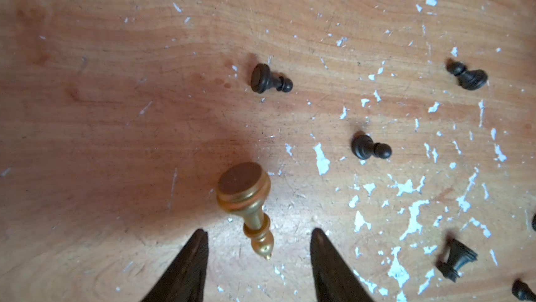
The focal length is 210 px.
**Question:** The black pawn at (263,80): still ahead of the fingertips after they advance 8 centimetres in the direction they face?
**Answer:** No

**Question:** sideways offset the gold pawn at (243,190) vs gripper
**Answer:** 0.7 centimetres to the left, more or less.

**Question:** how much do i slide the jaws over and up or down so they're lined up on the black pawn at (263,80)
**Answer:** Needs 0.3 centimetres to the right and 5.5 centimetres up to point at the black pawn at (263,80).

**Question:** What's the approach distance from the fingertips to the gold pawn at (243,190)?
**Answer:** Estimated 1.3 centimetres.

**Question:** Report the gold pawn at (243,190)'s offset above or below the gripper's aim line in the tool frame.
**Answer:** Should be 1.4 centimetres up.

